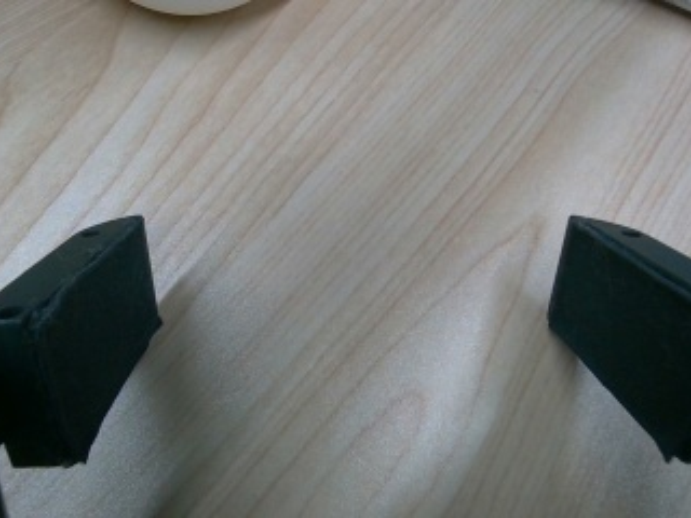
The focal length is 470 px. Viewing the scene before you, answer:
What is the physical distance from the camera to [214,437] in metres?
0.088

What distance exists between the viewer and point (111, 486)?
0.084 m

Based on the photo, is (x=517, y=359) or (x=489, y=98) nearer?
(x=517, y=359)

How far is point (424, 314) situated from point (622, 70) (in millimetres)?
91

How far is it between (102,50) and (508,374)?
13.1 cm

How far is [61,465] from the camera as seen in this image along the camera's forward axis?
55 millimetres

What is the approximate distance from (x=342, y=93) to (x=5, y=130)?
85 millimetres

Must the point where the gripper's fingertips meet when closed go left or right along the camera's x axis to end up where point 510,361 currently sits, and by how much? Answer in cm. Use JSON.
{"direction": "right", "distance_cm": 3.4}

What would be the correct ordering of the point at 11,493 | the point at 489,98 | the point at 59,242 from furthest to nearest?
the point at 489,98 → the point at 59,242 → the point at 11,493

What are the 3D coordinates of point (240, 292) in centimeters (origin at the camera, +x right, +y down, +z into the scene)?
(-2.3, 0.7, 10.0)

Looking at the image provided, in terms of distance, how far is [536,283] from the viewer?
10.4 cm

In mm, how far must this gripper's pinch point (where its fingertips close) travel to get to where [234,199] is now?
27

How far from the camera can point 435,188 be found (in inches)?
4.42

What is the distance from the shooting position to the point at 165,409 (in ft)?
0.294

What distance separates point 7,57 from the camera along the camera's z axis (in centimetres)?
12.2

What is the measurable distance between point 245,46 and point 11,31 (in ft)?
0.215

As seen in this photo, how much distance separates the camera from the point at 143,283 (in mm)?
78

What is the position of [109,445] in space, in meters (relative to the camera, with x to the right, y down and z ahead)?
(-0.045, 0.035, 0.086)

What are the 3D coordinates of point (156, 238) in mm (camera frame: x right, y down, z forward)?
(-43, -5, 104)

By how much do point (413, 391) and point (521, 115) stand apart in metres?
0.076

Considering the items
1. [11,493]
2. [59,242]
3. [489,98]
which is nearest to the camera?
[11,493]

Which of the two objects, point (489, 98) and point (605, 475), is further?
point (489, 98)

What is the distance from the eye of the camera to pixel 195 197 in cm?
10.8

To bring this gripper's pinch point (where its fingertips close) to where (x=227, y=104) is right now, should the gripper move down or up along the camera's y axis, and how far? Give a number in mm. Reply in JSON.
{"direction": "up", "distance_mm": 35}

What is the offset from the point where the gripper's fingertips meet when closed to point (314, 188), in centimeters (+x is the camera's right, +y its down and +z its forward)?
(-0.7, -1.2, 0.3)

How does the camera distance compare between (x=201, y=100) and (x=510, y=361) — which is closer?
(x=510, y=361)

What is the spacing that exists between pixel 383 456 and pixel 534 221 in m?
0.063
